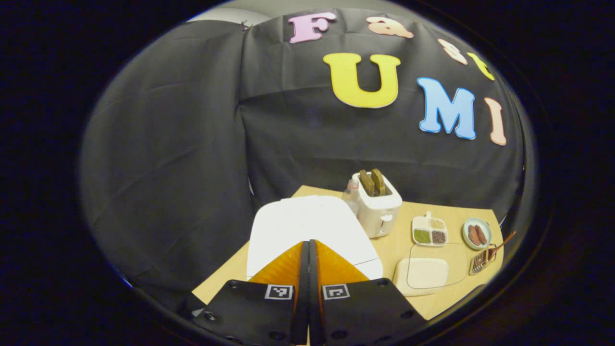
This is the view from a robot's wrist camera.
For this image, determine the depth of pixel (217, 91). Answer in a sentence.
The depth at pixel (217, 91) is 63.3 cm.
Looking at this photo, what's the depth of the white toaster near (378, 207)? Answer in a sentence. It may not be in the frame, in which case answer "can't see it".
The depth of the white toaster near (378, 207) is 43.4 cm.
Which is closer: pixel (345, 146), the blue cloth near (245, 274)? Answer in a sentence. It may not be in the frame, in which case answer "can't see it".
can't see it
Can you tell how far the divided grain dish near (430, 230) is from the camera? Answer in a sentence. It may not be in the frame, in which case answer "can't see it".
The divided grain dish near (430, 230) lies at roughly 43.3 cm from the camera.
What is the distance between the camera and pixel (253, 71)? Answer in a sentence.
Relative to the camera, pixel (253, 71) sits at a depth of 69.5 cm.
